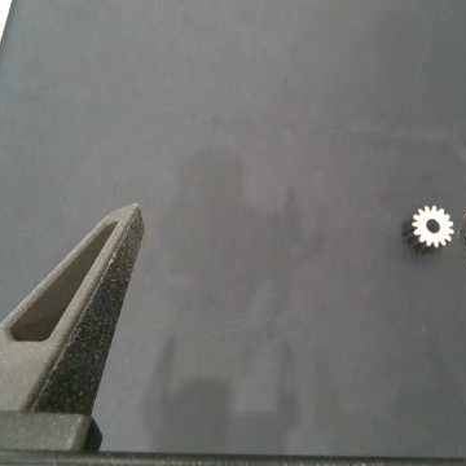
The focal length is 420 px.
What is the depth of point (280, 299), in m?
0.396
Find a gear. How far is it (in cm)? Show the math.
Location: (429, 232)
Endpoints: (413, 244), (446, 214)
Size in the image = √((446 - 413)² + (244 - 214)²) = 45 px
True size ≈ 4.6 cm
Distance from the camera = focal length × true size / size in the image = 420 × 4.6 / 45 = 42.9 cm
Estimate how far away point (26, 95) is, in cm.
41.8
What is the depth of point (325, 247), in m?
0.416
